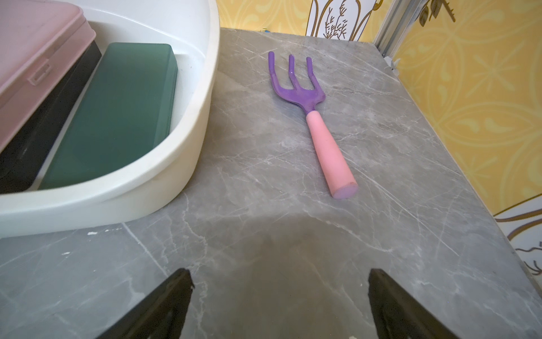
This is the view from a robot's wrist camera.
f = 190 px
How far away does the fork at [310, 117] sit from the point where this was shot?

I'd estimate 23.0 cm.

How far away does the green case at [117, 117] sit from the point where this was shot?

I'd estimate 17.1 cm.

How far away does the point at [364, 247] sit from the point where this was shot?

I'd estimate 17.5 cm.

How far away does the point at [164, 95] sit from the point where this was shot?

I'd estimate 19.9 cm.

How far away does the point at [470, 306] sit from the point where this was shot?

I'd estimate 16.2 cm.

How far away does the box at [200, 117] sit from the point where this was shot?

I'd estimate 12.2 cm.

